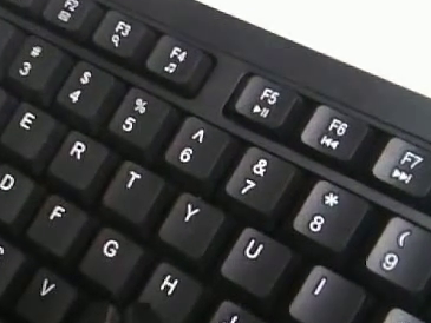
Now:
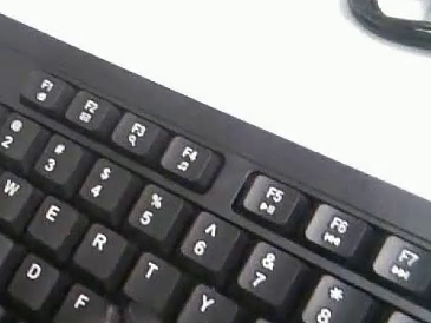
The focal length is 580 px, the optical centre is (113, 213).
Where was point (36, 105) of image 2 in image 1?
[10, 4]
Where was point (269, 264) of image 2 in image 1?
[260, 170]
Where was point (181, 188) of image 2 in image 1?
[167, 92]
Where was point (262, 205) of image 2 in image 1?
[255, 108]
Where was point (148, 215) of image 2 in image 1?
[130, 121]
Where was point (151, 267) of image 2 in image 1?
[133, 176]
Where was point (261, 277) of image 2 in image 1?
[251, 184]
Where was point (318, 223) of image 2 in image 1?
[315, 126]
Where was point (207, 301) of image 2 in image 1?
[191, 210]
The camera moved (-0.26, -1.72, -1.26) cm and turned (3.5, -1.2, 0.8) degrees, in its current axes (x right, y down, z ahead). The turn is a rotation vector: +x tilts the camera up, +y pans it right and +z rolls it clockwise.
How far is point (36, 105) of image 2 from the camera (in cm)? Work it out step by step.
Same point in image 1: (10, 4)
Lens distortion: small
Corrected for the turn = (10, 4) rotated by (-3.5, 1.2, -0.8) degrees = (22, 45)
Disparity in y = 45 - 105 = -60 px
Pixels from centre = 45 - 213 = -168 px
Depth = (focal length * move down - pixels from centre * move ahead) / disparity = (580 * (-1.72) - (-168) * (-1.26)) / (-60) = (-997.6 - 211.68) / (-60) = -1209.28 / (-60) = 20.2 cm
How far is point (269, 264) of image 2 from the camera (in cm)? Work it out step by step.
Same point in image 1: (260, 170)
Lens distortion: small
Corrected for the turn = (260, 170) rotated by (-3.5, 1.2, -0.8) degrees = (272, 203)
Disparity in y = 203 - 264 = -61 px
Pixels from centre = 203 - 213 = -10 px
Depth = (focal length * move down - pixels from centre * move ahead) / disparity = (580 * (-1.72) - (-10) * (-1.26)) / (-61) = (-997.6 - 12.6) / (-61) = -1010.2 / (-61) = 16.6 cm
